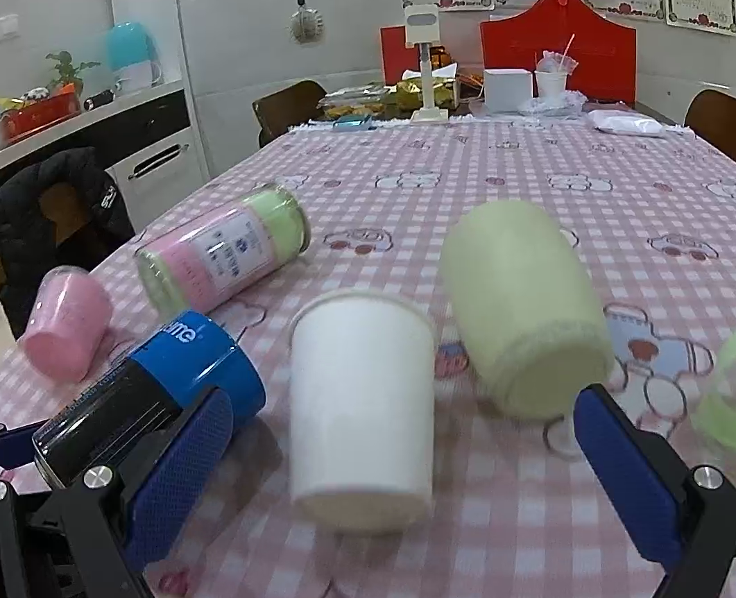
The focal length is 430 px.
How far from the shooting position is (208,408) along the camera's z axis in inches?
4.00

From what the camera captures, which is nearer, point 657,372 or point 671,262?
point 657,372

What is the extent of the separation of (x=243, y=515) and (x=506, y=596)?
0.388ft

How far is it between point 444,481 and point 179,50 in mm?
1645

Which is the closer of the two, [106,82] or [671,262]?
[671,262]

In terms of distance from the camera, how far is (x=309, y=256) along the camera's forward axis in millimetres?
371

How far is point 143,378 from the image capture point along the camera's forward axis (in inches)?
6.33

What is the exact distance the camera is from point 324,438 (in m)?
0.148

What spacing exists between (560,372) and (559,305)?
2.9 cm

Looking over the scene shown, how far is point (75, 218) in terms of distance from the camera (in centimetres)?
87.1

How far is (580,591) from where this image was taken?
0.400 feet

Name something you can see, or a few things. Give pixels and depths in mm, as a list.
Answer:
- pink cup (62, 329): 239 mm
- white paper cup (361, 406): 153 mm
- table (542, 177): 461 mm
- pale green cylinder (521, 302): 174 mm

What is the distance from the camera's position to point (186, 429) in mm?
90

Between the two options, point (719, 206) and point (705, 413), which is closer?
point (705, 413)

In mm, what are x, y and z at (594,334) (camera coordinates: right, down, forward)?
(93, 16, 160)

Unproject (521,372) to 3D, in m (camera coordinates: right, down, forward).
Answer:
(0.063, 0.031, 0.168)

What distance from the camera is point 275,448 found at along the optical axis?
0.207 meters

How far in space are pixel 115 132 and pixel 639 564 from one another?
1470mm
